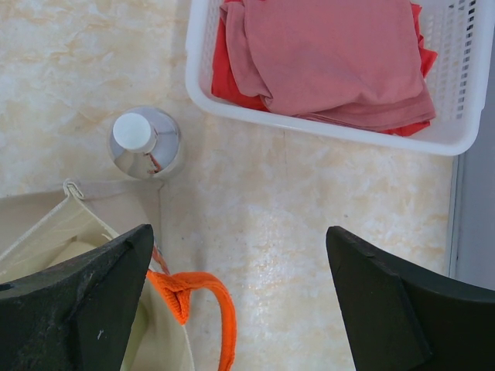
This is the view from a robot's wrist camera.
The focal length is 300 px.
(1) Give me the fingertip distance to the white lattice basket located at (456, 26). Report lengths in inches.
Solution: 17.1 inches
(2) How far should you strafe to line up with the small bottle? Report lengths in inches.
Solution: Left by 3.1 inches
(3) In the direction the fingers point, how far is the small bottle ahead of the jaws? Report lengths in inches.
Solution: 4.4 inches
